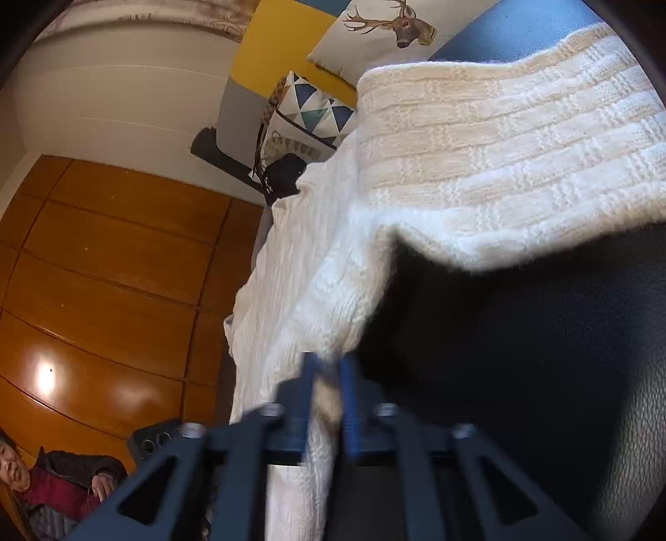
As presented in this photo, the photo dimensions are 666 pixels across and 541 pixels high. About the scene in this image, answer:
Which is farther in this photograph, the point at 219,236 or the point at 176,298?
the point at 219,236

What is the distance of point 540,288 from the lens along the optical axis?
7.0 cm

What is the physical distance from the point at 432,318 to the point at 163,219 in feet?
5.183

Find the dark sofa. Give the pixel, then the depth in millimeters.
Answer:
[520,375], 69 millimeters

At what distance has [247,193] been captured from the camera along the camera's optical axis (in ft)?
4.926

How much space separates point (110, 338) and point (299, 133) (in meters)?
1.270

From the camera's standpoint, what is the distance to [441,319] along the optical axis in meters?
0.111

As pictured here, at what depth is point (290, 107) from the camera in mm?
618

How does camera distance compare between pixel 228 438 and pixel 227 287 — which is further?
pixel 227 287

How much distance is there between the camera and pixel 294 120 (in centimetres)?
64.8

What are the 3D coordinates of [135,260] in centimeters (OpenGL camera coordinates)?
(-104.7, 16.4, -110.4)

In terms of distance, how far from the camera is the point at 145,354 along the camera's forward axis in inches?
39.57

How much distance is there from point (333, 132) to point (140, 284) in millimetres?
1174

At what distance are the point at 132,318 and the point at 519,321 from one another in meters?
1.427

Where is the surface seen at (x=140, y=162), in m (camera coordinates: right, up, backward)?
(-1.195, 0.821, -1.156)

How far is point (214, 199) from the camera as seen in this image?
57.39 inches

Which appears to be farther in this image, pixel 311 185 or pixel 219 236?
pixel 219 236

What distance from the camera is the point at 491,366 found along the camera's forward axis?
0.082 m
